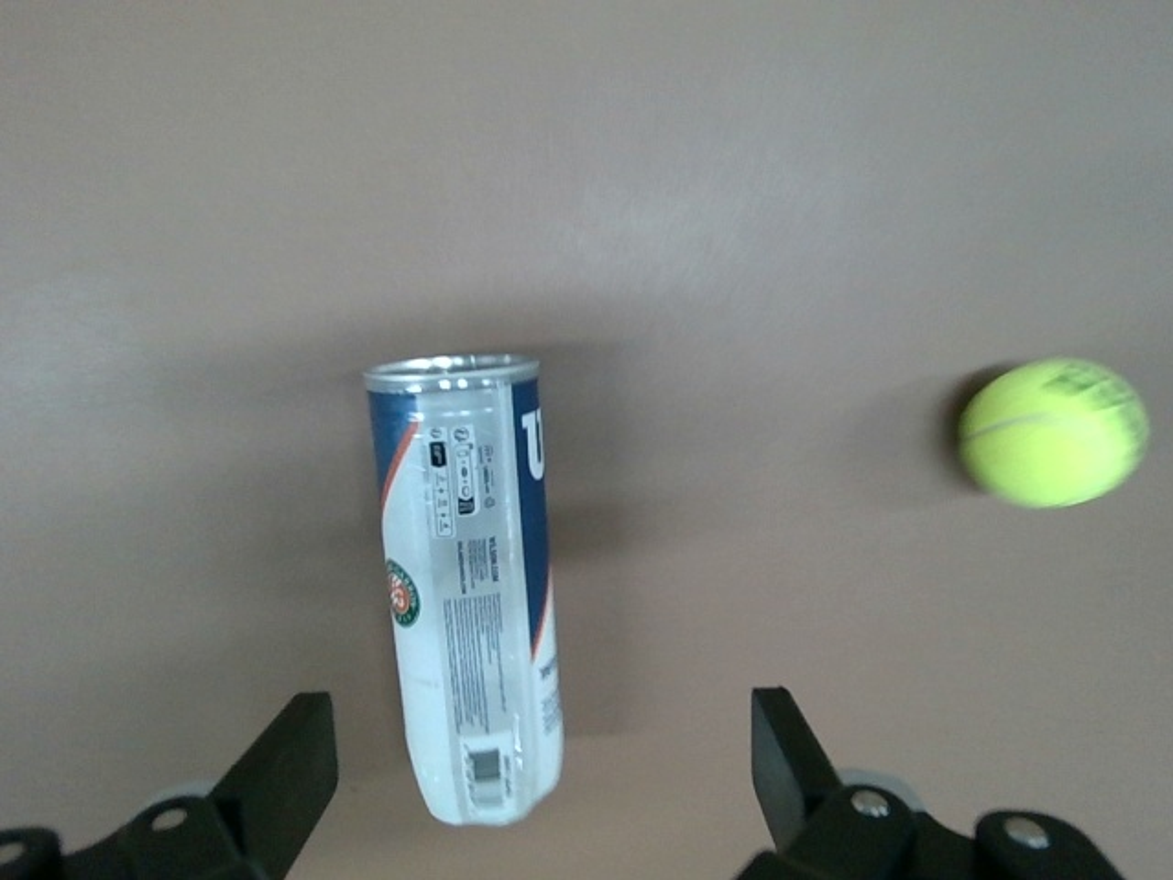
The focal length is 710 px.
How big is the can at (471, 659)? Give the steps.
Physical size ≈ 21.1 cm
Edge pixels: (450, 357), (483, 823)
Apparent size = √((483 − 450)² + (823 − 357)²) = 467 px
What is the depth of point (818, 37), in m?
0.312
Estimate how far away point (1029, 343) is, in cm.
34.4
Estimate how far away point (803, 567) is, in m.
0.367
